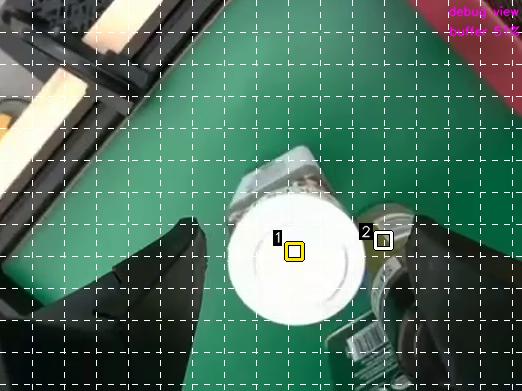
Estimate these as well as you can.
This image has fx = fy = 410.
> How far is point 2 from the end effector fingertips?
Estimated at 96 millimeters.
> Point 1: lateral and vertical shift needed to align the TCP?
You'd go 1 millimeter to the left and 19 millimeters down.
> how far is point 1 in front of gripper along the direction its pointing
25 millimeters or so.
